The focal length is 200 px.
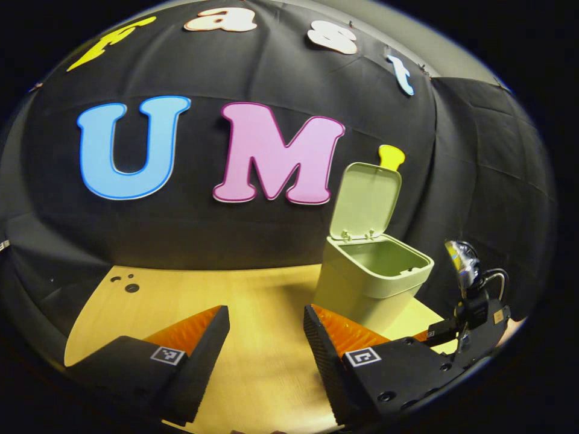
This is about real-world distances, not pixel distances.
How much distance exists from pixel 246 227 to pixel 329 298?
33.2cm

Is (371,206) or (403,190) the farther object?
(403,190)

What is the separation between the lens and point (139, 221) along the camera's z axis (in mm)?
438

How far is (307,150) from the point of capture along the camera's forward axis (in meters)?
0.527

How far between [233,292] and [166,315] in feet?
0.731

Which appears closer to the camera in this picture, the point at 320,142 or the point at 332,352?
the point at 332,352

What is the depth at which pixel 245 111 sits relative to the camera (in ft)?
1.364

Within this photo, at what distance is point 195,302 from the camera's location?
1.483ft

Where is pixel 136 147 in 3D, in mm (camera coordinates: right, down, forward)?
(-371, -205, 339)

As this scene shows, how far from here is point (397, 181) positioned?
0.440m

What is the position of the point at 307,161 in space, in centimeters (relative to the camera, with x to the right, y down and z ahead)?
(5.7, -18.4, 54.1)

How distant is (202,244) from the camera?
0.552 m

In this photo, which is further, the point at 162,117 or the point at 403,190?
the point at 403,190

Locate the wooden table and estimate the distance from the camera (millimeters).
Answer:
(241, 302), 498 millimeters

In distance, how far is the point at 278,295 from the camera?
0.559m

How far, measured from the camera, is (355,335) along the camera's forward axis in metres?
0.091

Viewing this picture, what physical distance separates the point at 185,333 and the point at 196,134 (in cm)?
47.8

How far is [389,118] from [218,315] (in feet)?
2.644

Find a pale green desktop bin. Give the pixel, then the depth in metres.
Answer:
(370, 280), 0.284 metres
